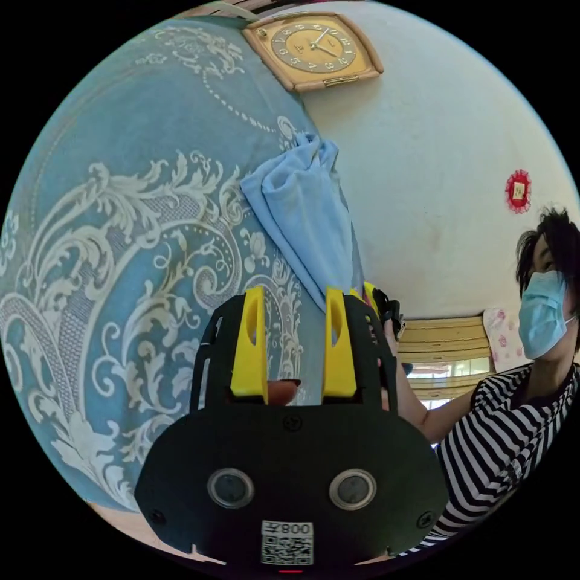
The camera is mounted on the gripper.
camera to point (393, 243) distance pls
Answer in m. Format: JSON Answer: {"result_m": 0.960}
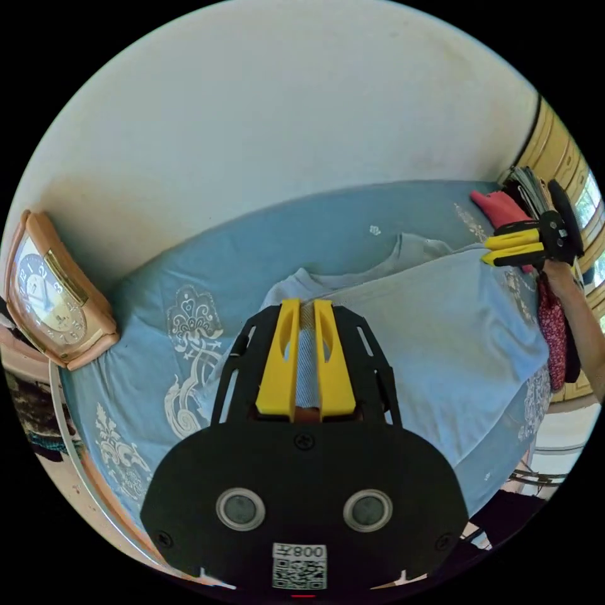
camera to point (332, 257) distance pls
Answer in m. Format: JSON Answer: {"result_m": 0.321}
